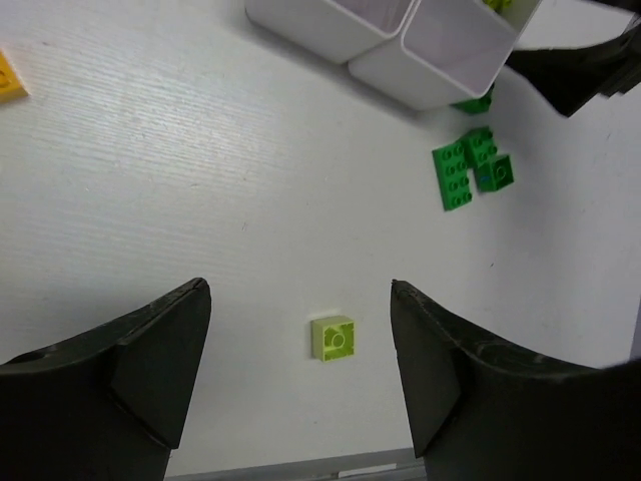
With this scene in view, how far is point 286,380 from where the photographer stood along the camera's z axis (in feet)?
1.125

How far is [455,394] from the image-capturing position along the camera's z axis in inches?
3.16

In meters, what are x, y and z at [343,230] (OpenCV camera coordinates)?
(0.027, -0.012, 0.353)

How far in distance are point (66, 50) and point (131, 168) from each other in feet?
0.266

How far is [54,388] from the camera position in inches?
2.41

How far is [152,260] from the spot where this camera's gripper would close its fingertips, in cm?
17.4

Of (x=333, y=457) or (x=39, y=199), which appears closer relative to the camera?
(x=39, y=199)

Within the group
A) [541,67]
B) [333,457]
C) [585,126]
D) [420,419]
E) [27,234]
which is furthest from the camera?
[585,126]

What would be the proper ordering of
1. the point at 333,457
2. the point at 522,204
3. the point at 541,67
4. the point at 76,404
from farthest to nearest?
the point at 522,204 > the point at 333,457 > the point at 541,67 > the point at 76,404

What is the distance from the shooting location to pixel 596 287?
1.803 feet

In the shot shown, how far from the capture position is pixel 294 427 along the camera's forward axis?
1.153 feet

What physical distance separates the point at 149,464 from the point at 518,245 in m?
0.468

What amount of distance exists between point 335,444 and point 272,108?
309mm

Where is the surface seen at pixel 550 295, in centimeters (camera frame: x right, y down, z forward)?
(30.6, 6.6, 50.2)

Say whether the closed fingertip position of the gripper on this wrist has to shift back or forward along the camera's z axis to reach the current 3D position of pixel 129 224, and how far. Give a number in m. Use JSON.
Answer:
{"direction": "forward", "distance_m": 0.125}

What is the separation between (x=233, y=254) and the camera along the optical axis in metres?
0.311

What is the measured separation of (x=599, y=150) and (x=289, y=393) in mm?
509

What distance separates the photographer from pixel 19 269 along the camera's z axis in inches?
9.79

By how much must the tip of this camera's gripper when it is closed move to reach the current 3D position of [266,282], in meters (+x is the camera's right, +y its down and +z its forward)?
(-0.033, 0.014, 0.176)

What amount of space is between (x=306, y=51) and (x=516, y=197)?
0.294m

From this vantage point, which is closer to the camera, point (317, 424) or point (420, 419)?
point (420, 419)

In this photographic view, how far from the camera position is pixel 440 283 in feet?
1.354

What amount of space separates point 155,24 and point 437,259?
1.055 feet

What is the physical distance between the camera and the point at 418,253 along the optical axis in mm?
395

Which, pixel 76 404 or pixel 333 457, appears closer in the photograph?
pixel 76 404

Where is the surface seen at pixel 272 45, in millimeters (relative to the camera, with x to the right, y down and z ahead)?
(-32, -156, 307)

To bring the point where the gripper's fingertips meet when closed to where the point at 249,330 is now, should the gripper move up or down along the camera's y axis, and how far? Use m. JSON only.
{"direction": "down", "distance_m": 0.054}
